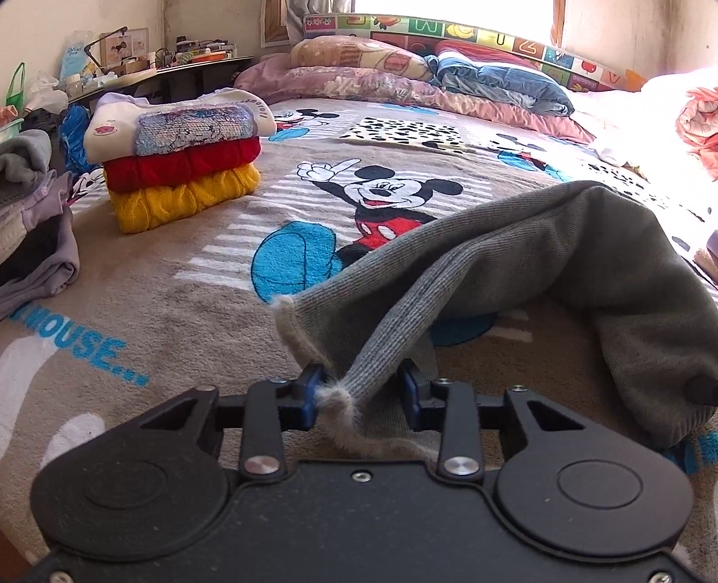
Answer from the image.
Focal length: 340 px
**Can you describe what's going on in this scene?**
A black two-fingered gripper is at the edge of a bed covered with a cartoon mouse blanket, with a grey knitted item held up in front of it. Folded clothes are stacked on the left, and pillows and bedding lie at the far end by a colourful headboard. A cluttered desk or shelf stands against the wall in the back left.

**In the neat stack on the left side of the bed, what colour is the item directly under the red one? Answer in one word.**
Yellow

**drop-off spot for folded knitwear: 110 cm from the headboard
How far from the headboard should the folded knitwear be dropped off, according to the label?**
The label says it should go 110 cm from the headboard.

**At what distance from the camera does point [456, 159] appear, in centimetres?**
57.5 cm

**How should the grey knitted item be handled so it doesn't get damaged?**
Grip it gently by a thick part of the fabric and move it slowly so the knit doesn't snag or stretch.

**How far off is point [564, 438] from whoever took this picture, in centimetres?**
6.2 cm

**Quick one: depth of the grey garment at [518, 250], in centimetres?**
19.5 cm

